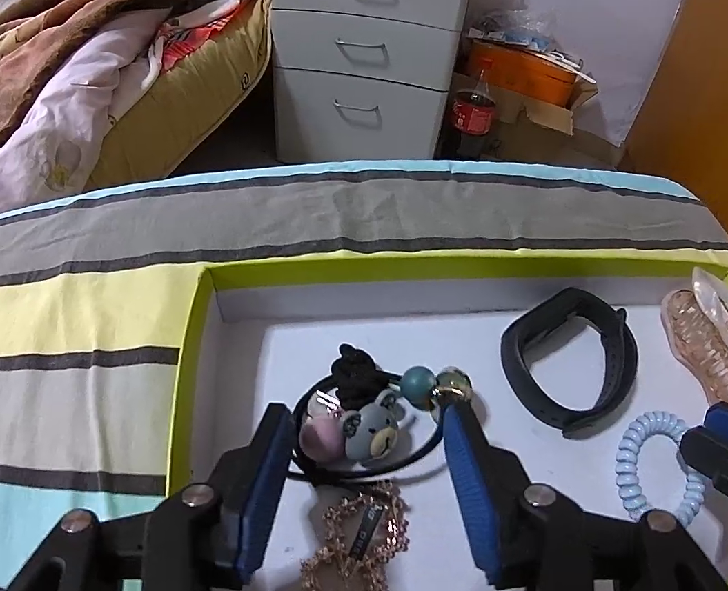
(1) How far does the camera sit from the spot at pixel (432, 354)?
A) 3.5 inches
B) 6.5 inches
C) 1.0 inches
D) 1.9 inches
Solution: B
(2) Depth of the spot at pixel (297, 349) from the viewer?
A) 6.4 inches
B) 3.3 inches
Solution: A
(3) Give me the depth of the spot at pixel (128, 554).
A) 3.9 inches
B) 2.3 inches
C) 1.3 inches
Solution: B
